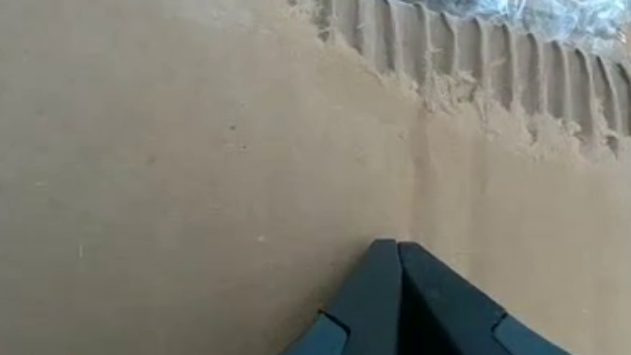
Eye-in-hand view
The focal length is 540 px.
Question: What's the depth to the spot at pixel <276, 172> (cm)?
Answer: approx. 10.7 centimetres

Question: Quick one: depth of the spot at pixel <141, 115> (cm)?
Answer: approx. 9.8 centimetres

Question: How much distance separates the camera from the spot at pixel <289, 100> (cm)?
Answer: approx. 11.1 centimetres

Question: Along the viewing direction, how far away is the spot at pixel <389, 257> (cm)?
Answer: approx. 9.8 centimetres

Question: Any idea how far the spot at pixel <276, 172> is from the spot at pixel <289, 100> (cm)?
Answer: approx. 1.5 centimetres

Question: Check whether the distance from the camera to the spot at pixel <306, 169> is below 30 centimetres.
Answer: yep

